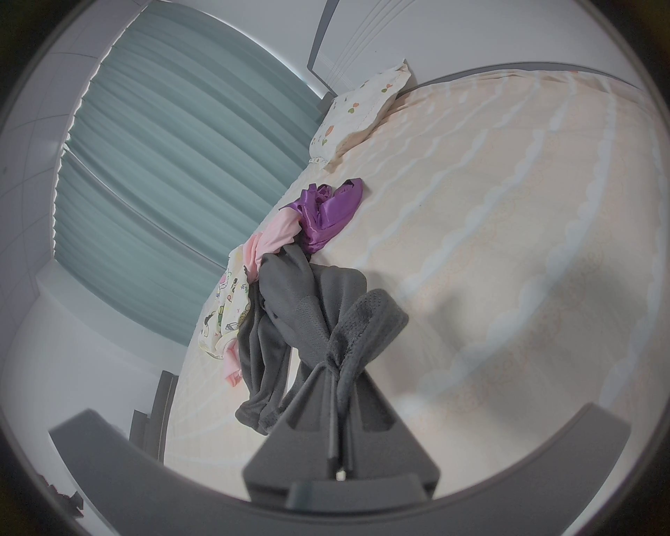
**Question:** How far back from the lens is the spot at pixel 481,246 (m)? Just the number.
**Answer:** 0.116

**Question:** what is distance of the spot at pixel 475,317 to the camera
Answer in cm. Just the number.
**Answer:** 9.8

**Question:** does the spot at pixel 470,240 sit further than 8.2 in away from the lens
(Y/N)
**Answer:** N

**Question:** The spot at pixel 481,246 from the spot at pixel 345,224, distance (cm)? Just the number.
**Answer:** 20.4

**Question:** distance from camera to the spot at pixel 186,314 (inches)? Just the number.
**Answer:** 72.4

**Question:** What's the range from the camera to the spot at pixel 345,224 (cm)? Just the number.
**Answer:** 28.8

